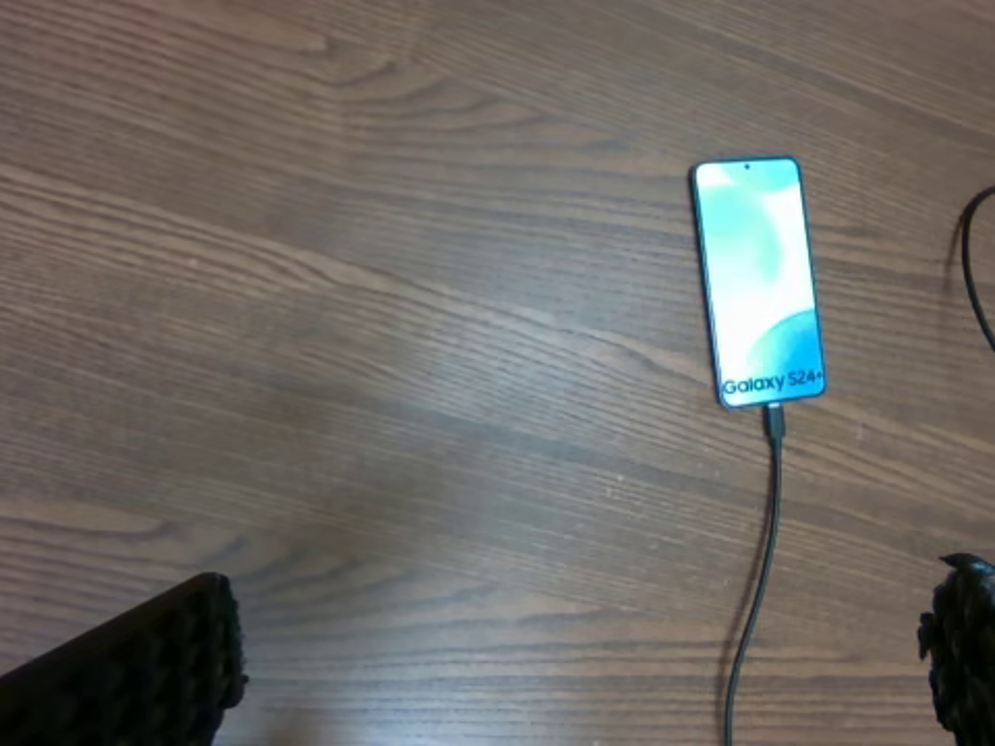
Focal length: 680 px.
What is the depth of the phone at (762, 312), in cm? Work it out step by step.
Real size ≈ 15.7 cm
Edges: (743, 159), (775, 404)
Size in the image = √((775 - 743)² + (404 - 159)²) = 247 px
Distance from the camera = focal length × real size / size in the image = 680 × 15.7 / 247 = 43.2 cm
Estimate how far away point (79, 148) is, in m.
0.35
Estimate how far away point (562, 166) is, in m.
0.41
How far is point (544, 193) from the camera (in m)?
0.41
